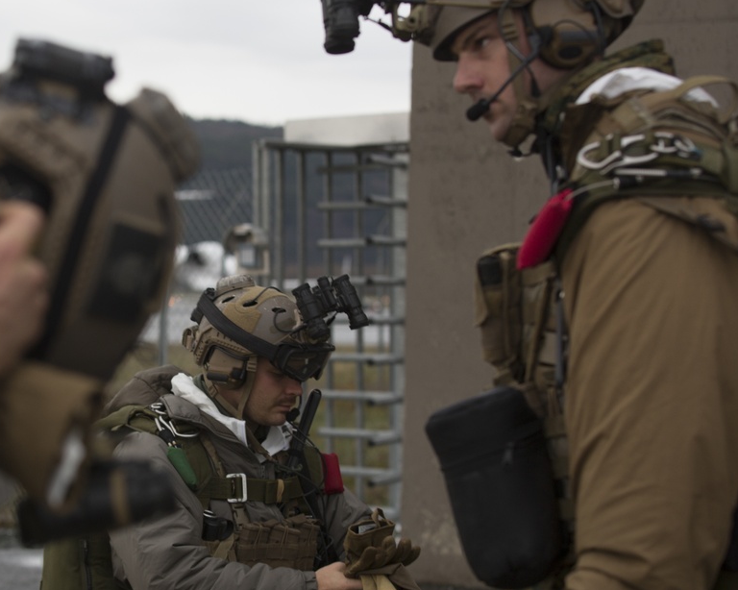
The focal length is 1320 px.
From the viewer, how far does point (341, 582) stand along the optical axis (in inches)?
144

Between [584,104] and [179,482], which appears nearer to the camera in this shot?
[584,104]

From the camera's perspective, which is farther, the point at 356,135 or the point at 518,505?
the point at 356,135

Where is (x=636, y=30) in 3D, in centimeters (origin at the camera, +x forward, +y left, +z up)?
(577, -117, 115)

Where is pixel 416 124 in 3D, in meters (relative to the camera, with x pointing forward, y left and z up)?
(6.44, -0.23, 0.83)

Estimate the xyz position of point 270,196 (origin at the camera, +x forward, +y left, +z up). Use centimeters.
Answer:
(788, 59, 59)

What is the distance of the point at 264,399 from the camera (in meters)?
3.92

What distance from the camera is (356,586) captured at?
3.66m

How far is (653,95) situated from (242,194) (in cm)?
733

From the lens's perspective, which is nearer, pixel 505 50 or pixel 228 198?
pixel 505 50

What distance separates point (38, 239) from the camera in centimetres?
160

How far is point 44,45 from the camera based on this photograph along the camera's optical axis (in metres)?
1.67

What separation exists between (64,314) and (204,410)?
2.21 meters

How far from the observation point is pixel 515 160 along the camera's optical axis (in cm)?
608

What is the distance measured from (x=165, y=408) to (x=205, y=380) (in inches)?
7.7

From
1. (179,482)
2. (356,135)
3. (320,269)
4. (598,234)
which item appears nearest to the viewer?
(598,234)

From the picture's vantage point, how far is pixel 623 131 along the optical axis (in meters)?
2.42

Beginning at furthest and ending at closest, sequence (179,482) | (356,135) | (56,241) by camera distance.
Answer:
(356,135), (179,482), (56,241)

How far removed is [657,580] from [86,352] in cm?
103

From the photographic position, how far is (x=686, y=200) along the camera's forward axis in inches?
92.1

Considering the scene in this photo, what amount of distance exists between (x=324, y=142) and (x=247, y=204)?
108 inches

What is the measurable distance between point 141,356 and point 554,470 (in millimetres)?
841

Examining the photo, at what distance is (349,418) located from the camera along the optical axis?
1381cm
